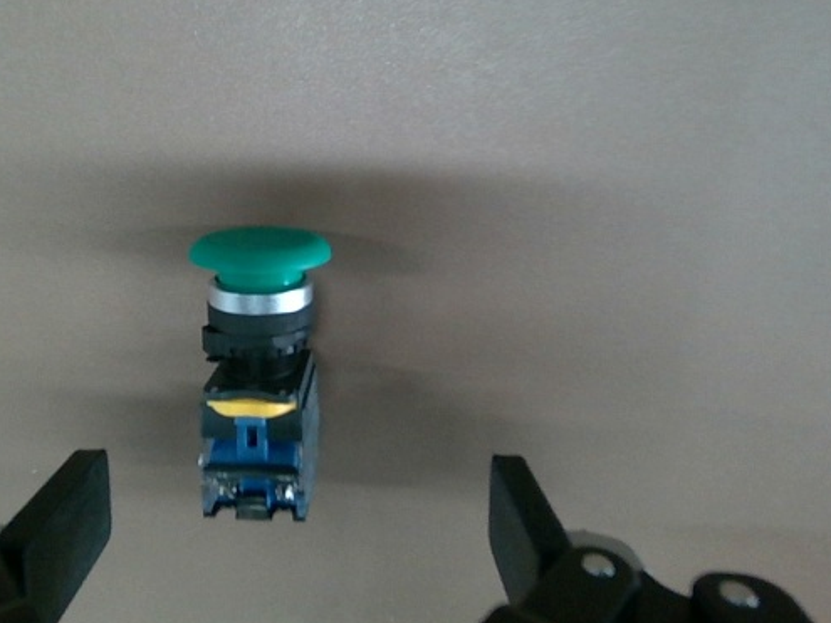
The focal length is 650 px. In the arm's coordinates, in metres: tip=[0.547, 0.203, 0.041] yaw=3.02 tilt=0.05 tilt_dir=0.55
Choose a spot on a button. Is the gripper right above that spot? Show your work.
Button: pixel (257, 366)
Going straight down, the gripper lands at: (310, 442)
Error right in the image ≈ -0.015 m
Error up in the image ≈ 0.020 m
Image right, in the arm's axes = (cos(yaw), sin(yaw)) = (cos(3.02), sin(3.02)) = (-0.993, 0.121)
Image up, in the arm's axes = (-sin(yaw), cos(yaw)) = (-0.121, -0.993)
Move = error right · image right + error up · image up = -0.015 · (-0.993, 0.121) + 0.020 · (-0.121, -0.993) = (0.012, -0.022) m
Target = tip + move = (0.547, 0.203) + (0.012, -0.022) = (0.559, 0.181) m
Length of the move = √(0.012² + (-0.022)²) = 0.025 m
Lined up (within 0.02 m)? 0.025 ≥ 0.02, so no
